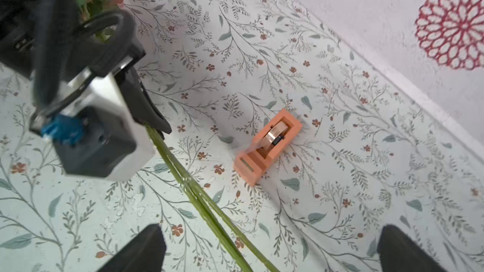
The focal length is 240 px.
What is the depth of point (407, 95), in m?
0.57
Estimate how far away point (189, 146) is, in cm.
39.8
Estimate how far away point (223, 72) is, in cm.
49.1
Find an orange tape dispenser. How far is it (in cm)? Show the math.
Pixel: (276, 135)
Endpoints: (254, 136), (278, 156)
Apparent size = sqrt((278 - 254)^2 + (156 - 136)^2) = 31 px
Actual size ≈ 4.6 cm
Depth = focal length * actual size / apparent size = 240 * 4.6 / 31 = 35.6 cm
